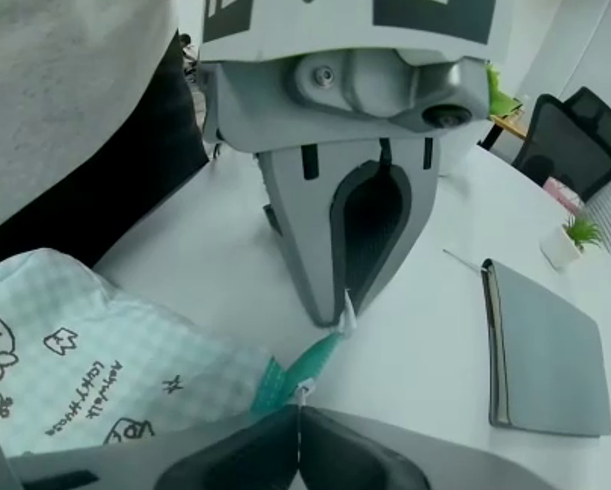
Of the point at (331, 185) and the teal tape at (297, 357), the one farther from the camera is the teal tape at (297, 357).
